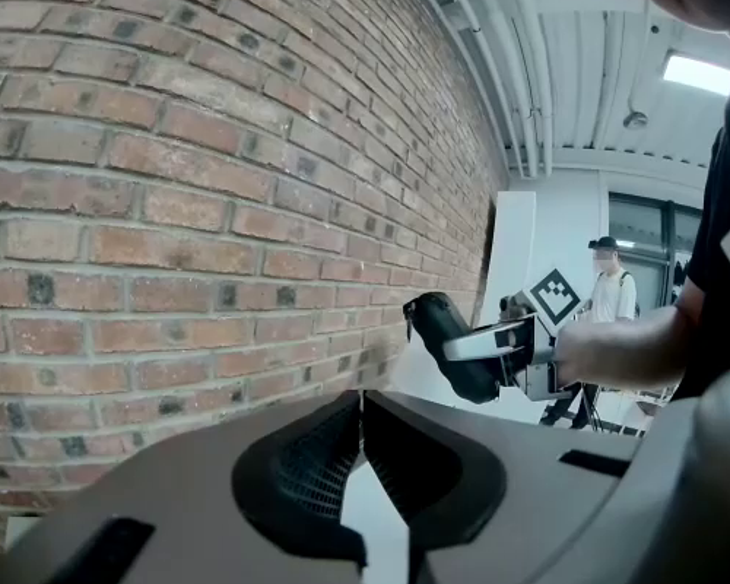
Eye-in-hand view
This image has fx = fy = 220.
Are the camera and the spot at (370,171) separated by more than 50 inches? no
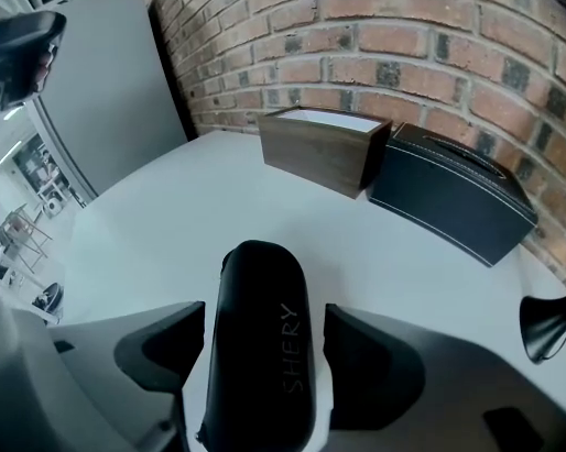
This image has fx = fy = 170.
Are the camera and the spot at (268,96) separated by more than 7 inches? yes
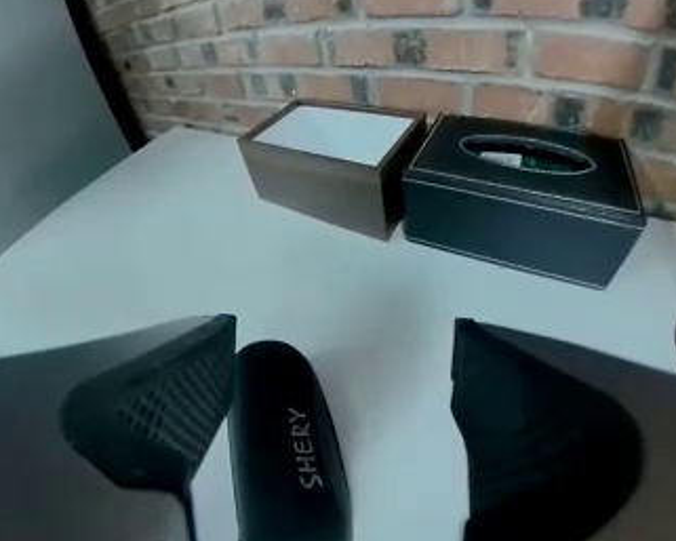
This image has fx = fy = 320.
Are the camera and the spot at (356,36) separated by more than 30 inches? no
